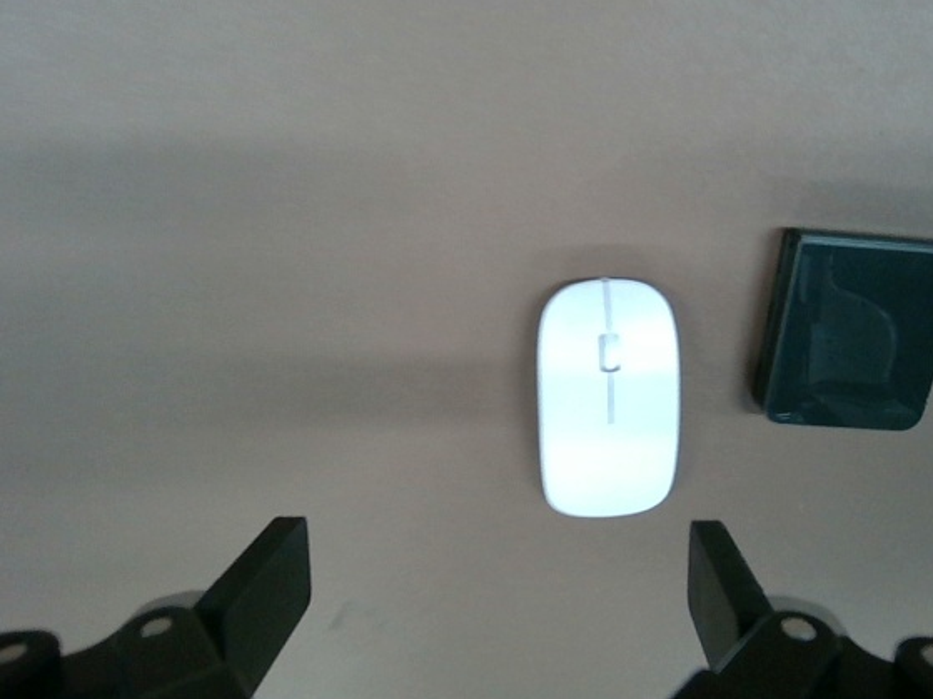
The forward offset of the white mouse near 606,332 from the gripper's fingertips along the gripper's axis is 3.6 inches.
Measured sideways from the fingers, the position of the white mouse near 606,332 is 1.4 inches to the right.
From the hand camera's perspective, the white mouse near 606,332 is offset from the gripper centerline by 1.8 inches up.
